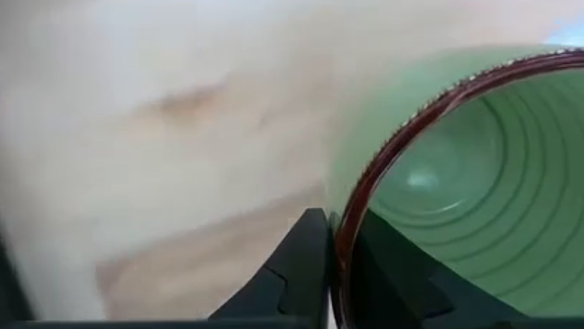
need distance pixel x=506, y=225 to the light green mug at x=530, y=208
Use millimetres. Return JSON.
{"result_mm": 9}
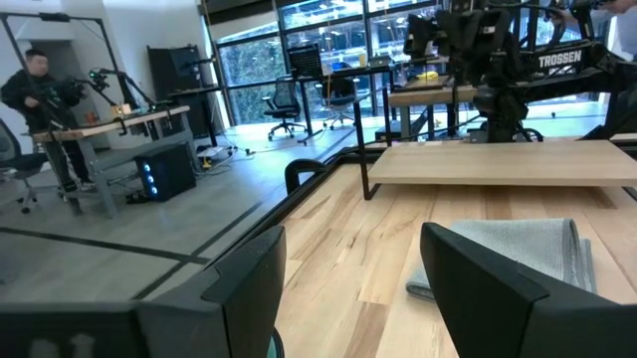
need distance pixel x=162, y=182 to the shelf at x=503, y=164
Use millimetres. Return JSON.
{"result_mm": 3332}
